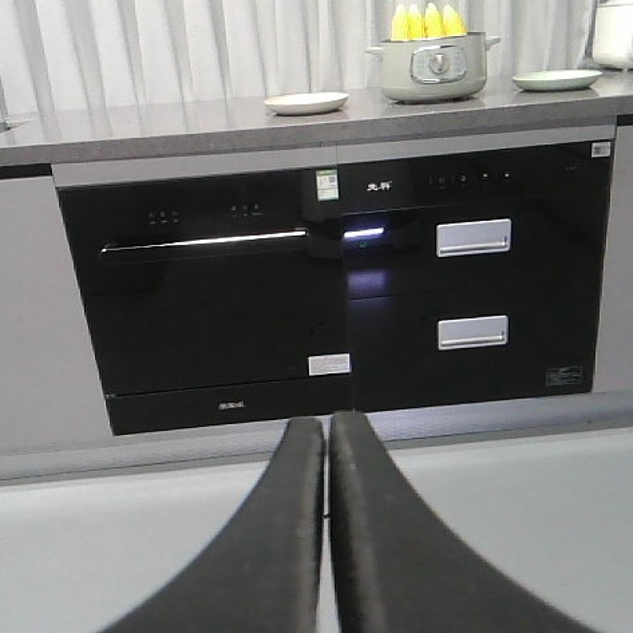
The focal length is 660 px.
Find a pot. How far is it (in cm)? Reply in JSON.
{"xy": [426, 70], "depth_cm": 140.6}
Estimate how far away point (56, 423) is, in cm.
157.6
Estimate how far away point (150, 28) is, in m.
1.840
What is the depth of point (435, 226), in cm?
144.4
